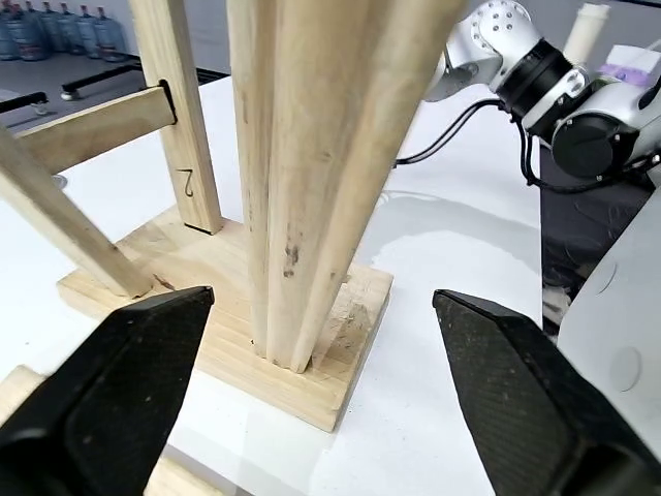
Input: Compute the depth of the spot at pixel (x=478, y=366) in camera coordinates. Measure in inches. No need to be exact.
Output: 3
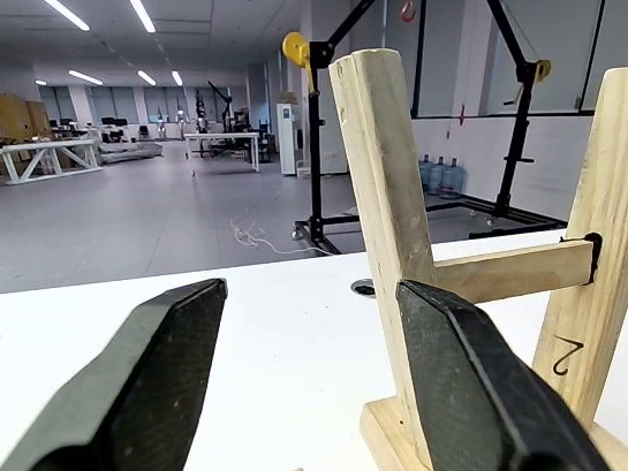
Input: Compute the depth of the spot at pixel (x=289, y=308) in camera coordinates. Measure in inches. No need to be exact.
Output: 16
